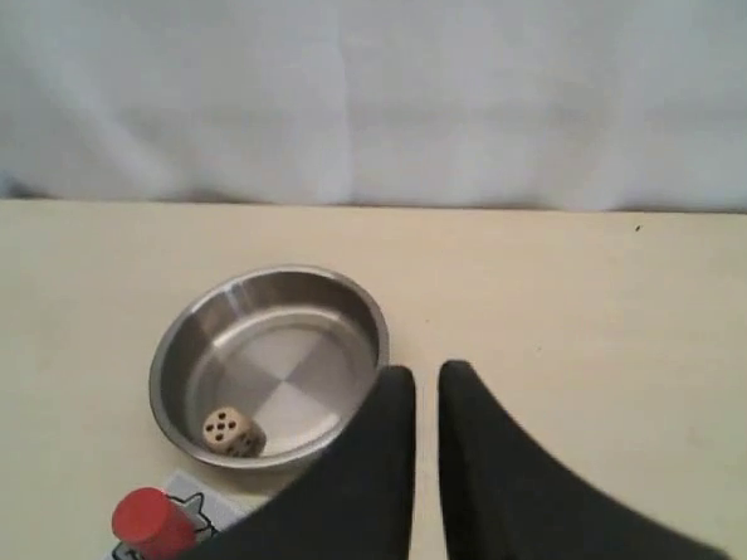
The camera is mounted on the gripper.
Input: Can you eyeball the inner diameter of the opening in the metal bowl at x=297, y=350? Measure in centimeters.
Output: 16.4
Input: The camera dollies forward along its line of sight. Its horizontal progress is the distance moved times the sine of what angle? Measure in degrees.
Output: 41
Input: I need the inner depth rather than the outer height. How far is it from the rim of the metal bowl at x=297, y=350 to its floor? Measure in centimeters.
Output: 4.4
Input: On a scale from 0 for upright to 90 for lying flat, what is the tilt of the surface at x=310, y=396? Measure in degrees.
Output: 89
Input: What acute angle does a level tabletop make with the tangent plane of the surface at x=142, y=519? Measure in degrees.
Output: 4
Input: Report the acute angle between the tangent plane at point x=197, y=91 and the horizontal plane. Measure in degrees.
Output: 86
